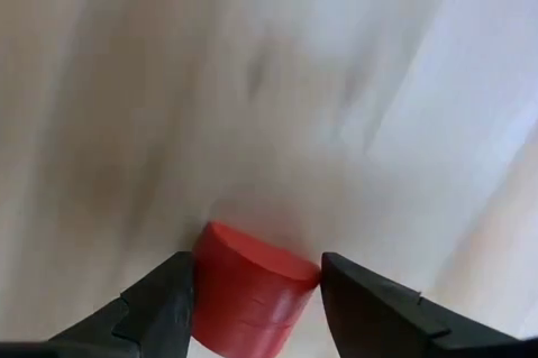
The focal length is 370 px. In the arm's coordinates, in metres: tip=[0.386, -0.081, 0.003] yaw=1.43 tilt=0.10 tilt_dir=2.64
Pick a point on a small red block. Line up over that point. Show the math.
Small red block: at (252, 302)
Spot straight below the gripper: (260, 265)
Gap right in the picture ≈ -0.003 m
Gap up in the picture ≈ -0.005 m
Picture right, in the arm's axes = (cos(yaw), sin(yaw)) = (cos(1.43), sin(1.43)) = (0.140, 0.990)
Picture up, in the arm's axes = (-sin(yaw), cos(yaw)) = (-0.990, 0.140)
Move = gap right × picture right + gap up × picture up = -0.003 × (0.140, 0.990) + (-0.005) × (-0.990, 0.140) = (0.005, -0.004) m
Goal = tip + move = (0.386, -0.081) + (0.005, -0.004) = (0.391, -0.085) m
Length of the move = √(0.005² + (-0.004)²) = 0.006 m
Already lined up (within 0.02 m)? 0.006 < 0.02, so yes
